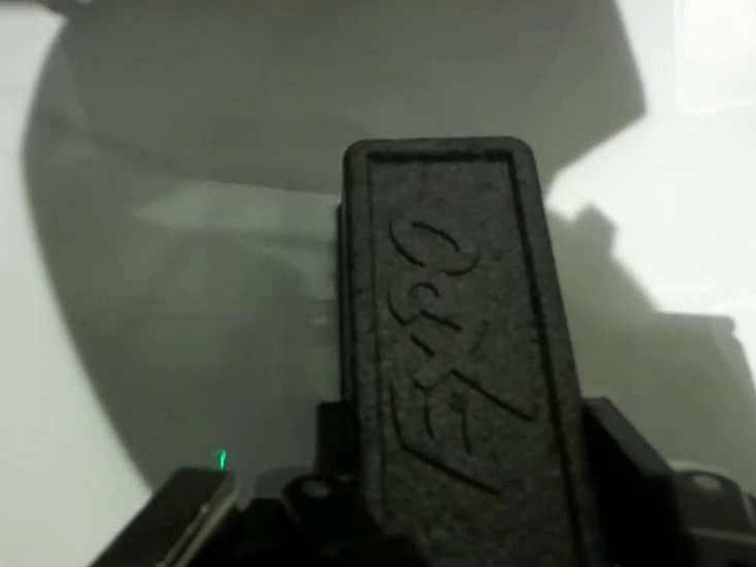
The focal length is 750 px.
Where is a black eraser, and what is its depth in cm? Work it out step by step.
Pixel: (460, 350)
Endpoints: (343, 398), (572, 356)
Apparent size = √((572 - 343)² + (398 - 356)²) = 233 px
Real size ≈ 4.9 cm
Depth = focal length · real size / apparent size = 750 · 4.9 / 233 = 15.8 cm
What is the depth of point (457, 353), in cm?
15.9
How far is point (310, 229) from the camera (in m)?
0.23
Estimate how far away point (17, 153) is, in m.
0.25
